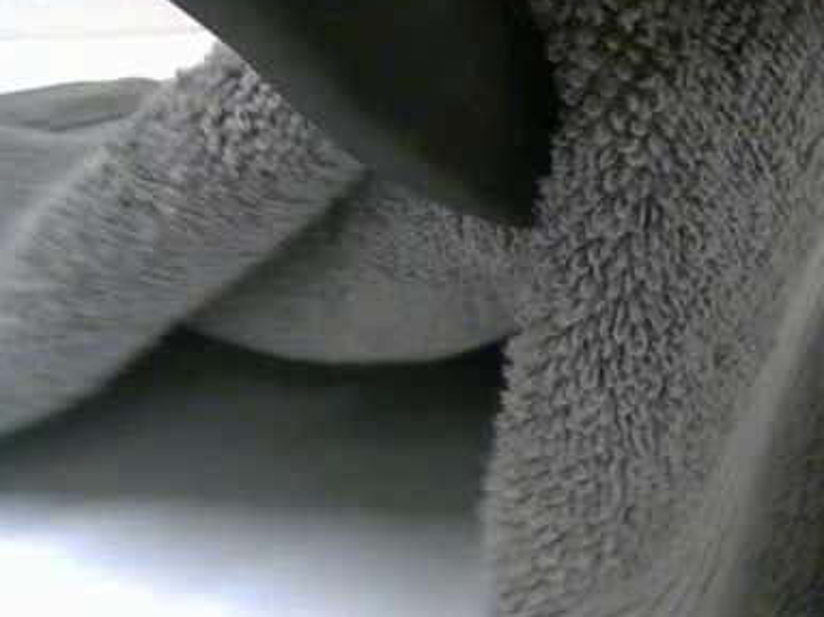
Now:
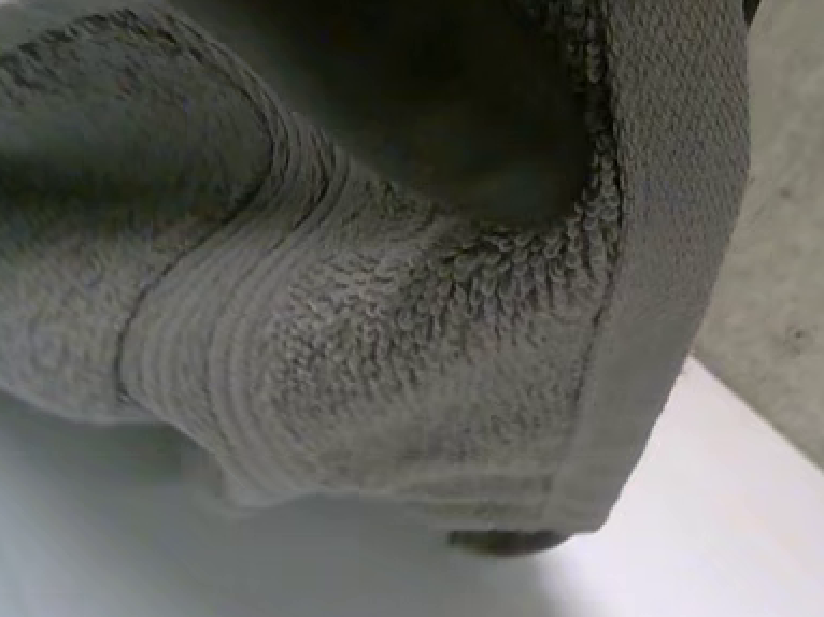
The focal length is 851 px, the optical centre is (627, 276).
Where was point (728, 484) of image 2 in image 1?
out of view
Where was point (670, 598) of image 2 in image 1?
out of view
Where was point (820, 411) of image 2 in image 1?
out of view
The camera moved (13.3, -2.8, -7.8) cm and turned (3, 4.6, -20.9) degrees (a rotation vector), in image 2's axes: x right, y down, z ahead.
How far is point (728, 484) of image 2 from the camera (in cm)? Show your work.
In image 1: out of view, so can't triangulate
Estimated depth ~ 60.3 cm
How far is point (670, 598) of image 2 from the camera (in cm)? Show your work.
In image 1: out of view, so can't triangulate
Estimated depth ~ 47.9 cm
